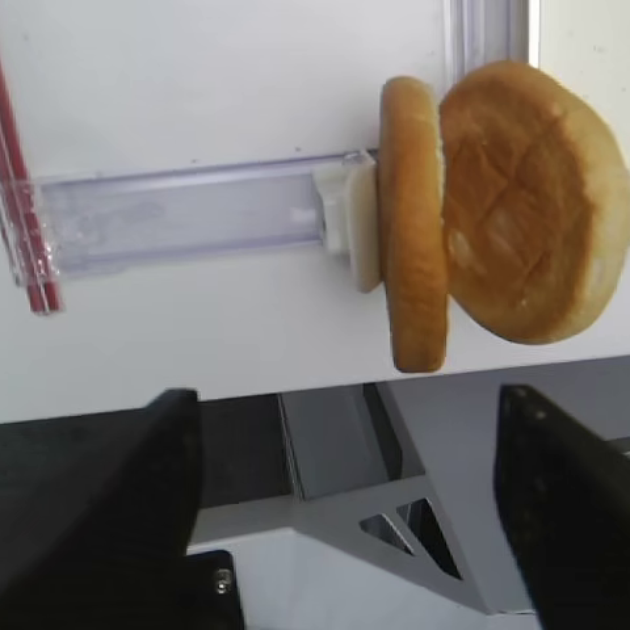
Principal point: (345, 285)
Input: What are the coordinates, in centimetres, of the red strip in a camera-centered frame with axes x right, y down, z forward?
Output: -11.8, 0.4, 25.0
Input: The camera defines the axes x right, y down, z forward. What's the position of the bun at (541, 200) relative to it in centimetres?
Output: 5.6, -2.4, 18.4
